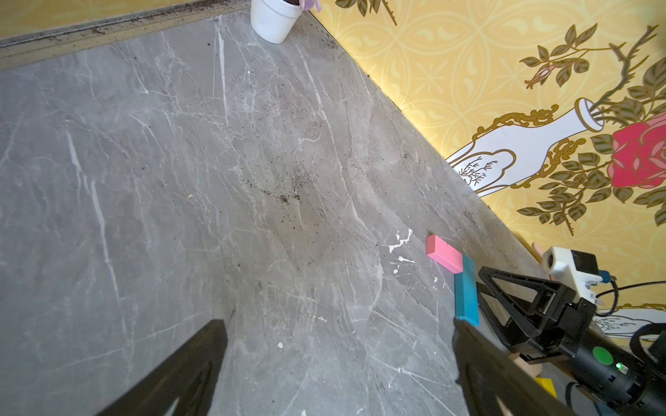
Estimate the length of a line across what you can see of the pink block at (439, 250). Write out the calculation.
Real span ≈ 6.6 cm
Edge pixels: (426, 241), (463, 267)
Apparent span = sqrt((463 - 426)^2 + (267 - 241)^2) = 45 px
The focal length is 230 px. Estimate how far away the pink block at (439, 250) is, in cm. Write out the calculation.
Distance from the camera = focal length * real span / apparent span = 230 * 6.6 / 45 = 33.7 cm
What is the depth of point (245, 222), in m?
0.215
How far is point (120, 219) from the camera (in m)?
0.168
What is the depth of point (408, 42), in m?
0.414
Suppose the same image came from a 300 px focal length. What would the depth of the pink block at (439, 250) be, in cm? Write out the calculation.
Distance from the camera = focal length * real span / apparent span = 300 * 6.6 / 45 = 44.0 cm
